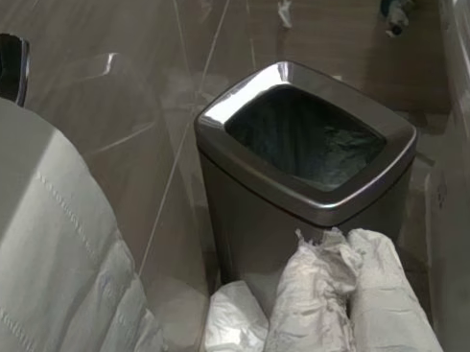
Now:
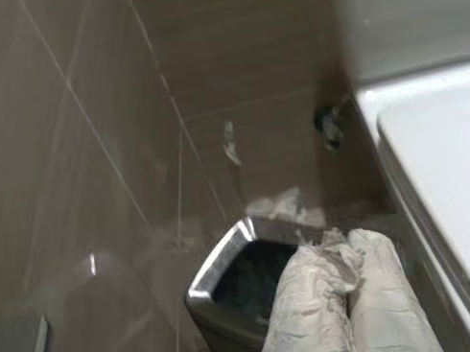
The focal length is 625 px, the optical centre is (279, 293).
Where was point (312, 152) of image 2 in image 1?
[368, 35]
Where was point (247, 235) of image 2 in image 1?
[279, 79]
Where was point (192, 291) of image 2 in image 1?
[204, 114]
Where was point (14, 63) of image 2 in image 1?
out of view
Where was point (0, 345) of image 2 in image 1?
out of view
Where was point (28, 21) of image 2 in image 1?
out of view
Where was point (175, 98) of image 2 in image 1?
out of view
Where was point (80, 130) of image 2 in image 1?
out of view
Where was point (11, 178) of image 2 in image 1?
out of view
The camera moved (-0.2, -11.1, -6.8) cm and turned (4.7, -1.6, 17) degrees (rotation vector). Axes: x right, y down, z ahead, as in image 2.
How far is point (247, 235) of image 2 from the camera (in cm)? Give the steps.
In image 1: (279, 79)
Lens distortion: small
Corrected for the turn = (279, 79) rotated by (-4.7, 1.6, -17) degrees = (242, 141)
Disparity in y = 141 - 235 = -94 px
Pixels from centre = 141 - 293 = -152 px
Depth = (focal length * move down - pixels from centre * move ahead) / disparity = (625 * (-11.1) - (-152) * (-6.8)) / (-94) = (-6937.5 - 1033.6) / (-94) = -7971.1 / (-94) = 84.8 cm
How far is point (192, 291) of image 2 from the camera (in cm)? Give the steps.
In image 1: (204, 114)
Lens distortion: small
Corrected for the turn = (204, 114) rotated by (-4.7, 1.6, -17) degrees = (182, 194)
Disparity in y = 194 - 291 = -97 px
Pixels from centre = 194 - 293 = -99 px
Depth = (focal length * move down - pixels from centre * move ahead) / disparity = (625 * (-11.1) - (-99) * (-6.8)) / (-97) = (-6937.5 - 673.2) / (-97) = -7610.7 / (-97) = 78.5 cm
